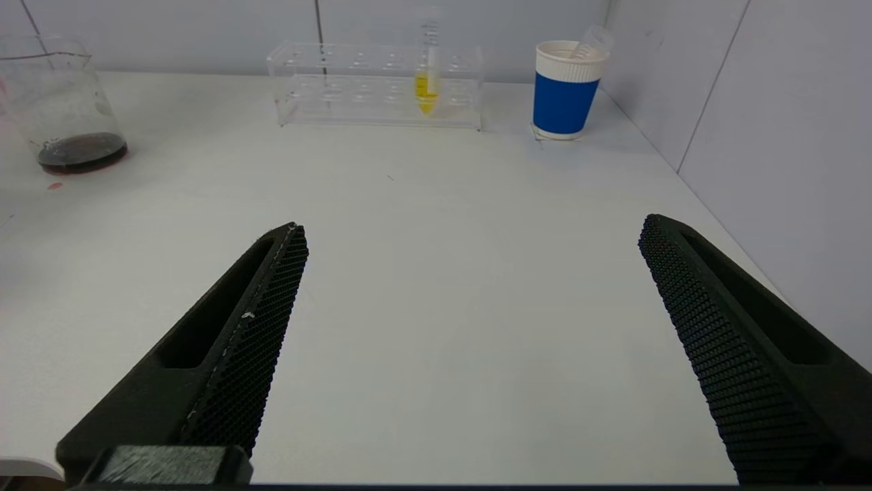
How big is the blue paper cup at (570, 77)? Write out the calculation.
Physical size ≈ 11.1 cm
Opposite edges: (567, 139), (572, 41)
Apparent size = √((572 − 567)² + (139 − 41)²) = 98 px
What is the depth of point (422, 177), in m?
0.429
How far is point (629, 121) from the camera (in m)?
0.560
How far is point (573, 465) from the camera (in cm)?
21.5
